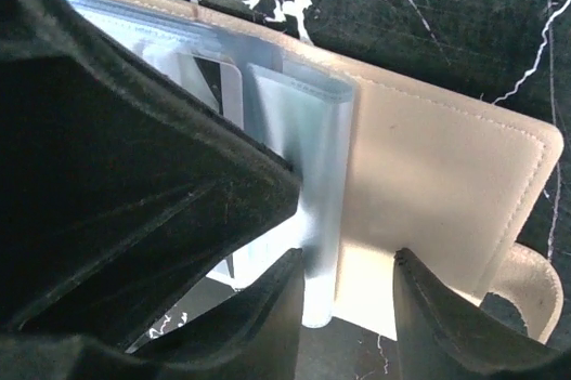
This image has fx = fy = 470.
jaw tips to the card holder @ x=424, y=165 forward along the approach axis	0.3 in
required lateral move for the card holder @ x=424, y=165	Right
